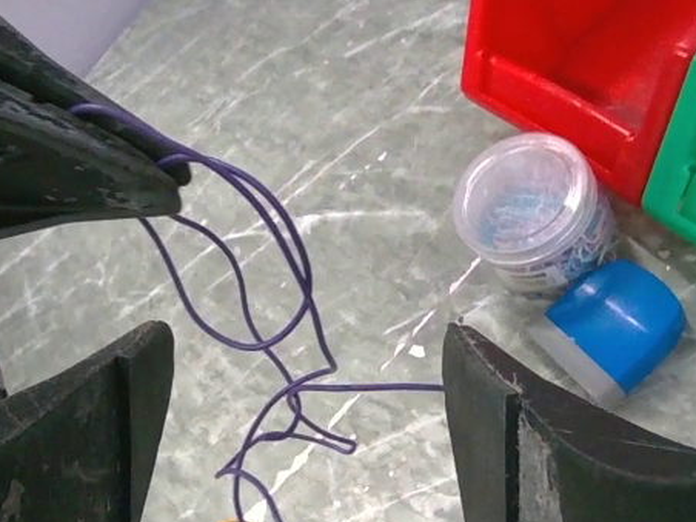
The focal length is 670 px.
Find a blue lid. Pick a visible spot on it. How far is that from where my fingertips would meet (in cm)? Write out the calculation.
Where the fingertips would meet: at (306, 339), depth ~ 14.9 cm
Blue lid: at (616, 313), depth ~ 26.7 cm
Forward = object depth - fingertip depth = 26.7 - 14.9 = 11.8 cm
Right of the fingertips ~ 12.0 cm
Down from the fingertips ~ 0.4 cm
Total distance = sqrt(forward**2 + right**2 + down**2) = sqrt(11.8**2 + 12.0**2 + 0.4**2) = 16.8 cm
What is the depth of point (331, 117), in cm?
44.8
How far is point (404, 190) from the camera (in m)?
0.39
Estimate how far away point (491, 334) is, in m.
0.32
